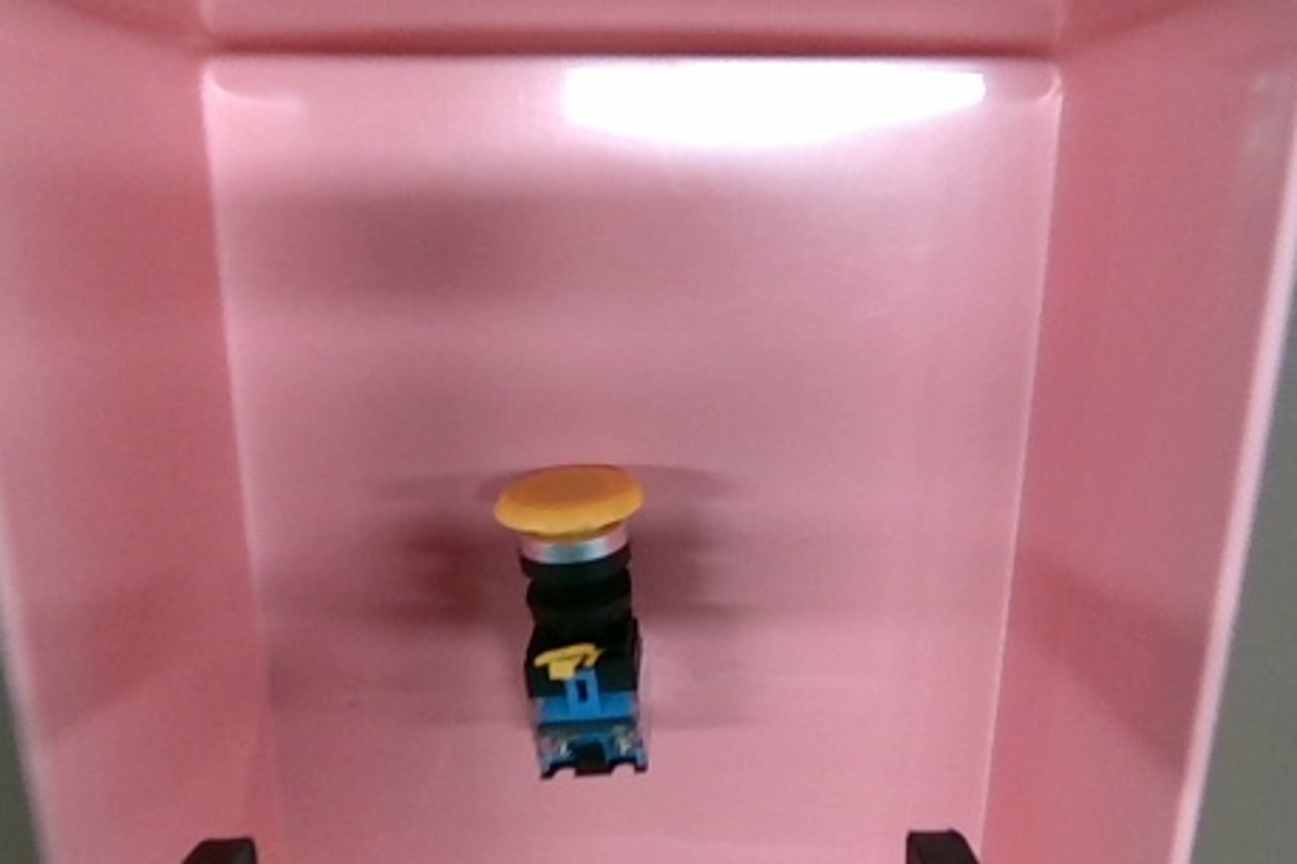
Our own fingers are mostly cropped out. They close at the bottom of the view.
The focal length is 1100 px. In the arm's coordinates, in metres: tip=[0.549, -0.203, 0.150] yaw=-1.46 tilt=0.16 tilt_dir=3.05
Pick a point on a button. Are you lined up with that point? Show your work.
Button: pixel (570, 621)
Where the gripper would land: (627, 552)
Offset right in the image ≈ -0.015 m
Offset up in the image ≈ -0.016 m
Image right, in the arm's axes = (cos(yaw), sin(yaw)) = (cos(-1.46), sin(-1.46)) = (0.111, -0.994)
Image up, in the arm's axes = (-sin(yaw), cos(yaw)) = (0.994, 0.111)
Move = offset right * image right + offset up * image up = -0.015 * (0.111, -0.994) + (-0.016) * (0.994, 0.111) = (-0.018, 0.013) m
Target = tip + move = (0.549, -0.203) + (-0.018, 0.013) = (0.531, -0.190) m
Length of the move = sqrt((-0.018)^2 + 0.013^2) = 0.022 m
Lined up (within 0.02 m)? 0.022 >= 0.02, so no
